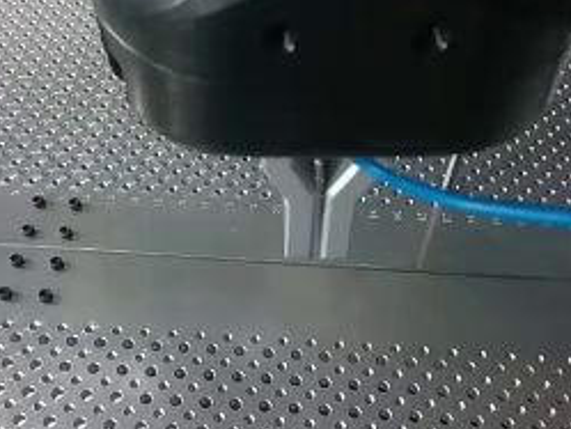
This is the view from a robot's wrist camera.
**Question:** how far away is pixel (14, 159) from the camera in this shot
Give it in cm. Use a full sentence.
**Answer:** The distance from the camera to pixel (14, 159) is 60.3 centimetres.

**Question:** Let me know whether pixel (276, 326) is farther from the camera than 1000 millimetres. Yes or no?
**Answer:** No

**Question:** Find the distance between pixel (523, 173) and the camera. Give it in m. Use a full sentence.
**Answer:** The range from the camera to pixel (523, 173) is 0.614 metres.

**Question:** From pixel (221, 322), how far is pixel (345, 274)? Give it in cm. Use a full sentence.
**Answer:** Measured point to point, pixel (221, 322) and pixel (345, 274) are 10.3 centimetres apart.

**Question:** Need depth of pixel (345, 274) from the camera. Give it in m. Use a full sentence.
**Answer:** In camera coordinates, pixel (345, 274) has a depth of 0.538 metres.

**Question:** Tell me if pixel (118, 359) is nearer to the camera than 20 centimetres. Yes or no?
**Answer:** No

